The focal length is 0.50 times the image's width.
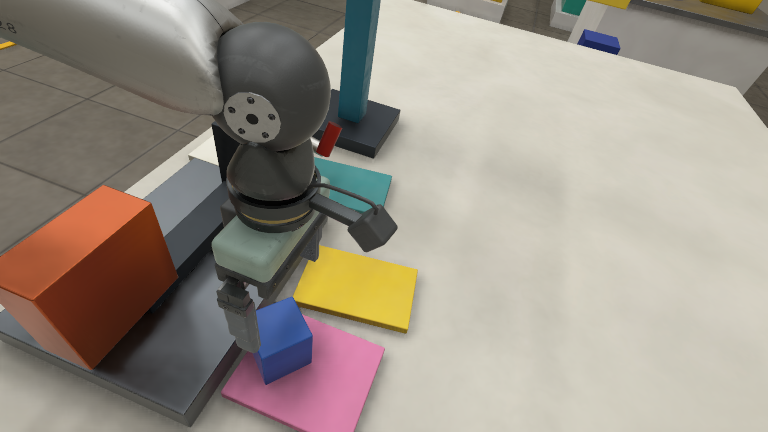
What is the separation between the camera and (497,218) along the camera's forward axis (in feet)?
2.50

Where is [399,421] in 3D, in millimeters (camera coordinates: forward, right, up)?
(475, 19, -248)

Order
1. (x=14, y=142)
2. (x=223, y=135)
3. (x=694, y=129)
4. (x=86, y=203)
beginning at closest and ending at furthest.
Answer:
1. (x=86, y=203)
2. (x=223, y=135)
3. (x=694, y=129)
4. (x=14, y=142)

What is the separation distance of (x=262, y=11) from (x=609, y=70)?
319.4 centimetres

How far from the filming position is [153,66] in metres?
0.21

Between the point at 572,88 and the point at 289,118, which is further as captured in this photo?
the point at 572,88

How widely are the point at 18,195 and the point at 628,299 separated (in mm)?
2253

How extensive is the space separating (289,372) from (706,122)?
1432 millimetres

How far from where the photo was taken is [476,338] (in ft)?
1.87

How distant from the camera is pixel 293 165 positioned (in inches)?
10.52

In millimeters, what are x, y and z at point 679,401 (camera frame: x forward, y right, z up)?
(548, 411, -258)

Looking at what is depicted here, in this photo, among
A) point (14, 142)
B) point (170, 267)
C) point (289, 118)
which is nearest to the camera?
point (289, 118)

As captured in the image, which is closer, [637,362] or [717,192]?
[637,362]

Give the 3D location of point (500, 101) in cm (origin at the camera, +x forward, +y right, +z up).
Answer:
(112.1, 33.1, 32.6)

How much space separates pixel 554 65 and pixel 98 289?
1.46m

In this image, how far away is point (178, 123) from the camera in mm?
2226

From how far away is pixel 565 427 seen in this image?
0.50m

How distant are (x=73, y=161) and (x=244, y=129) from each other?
2.19m

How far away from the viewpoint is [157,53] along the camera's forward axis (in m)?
0.20

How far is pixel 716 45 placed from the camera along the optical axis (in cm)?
225.6

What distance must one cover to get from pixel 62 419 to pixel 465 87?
1.11 m

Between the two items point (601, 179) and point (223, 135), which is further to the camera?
point (601, 179)

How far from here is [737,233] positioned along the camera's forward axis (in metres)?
0.84
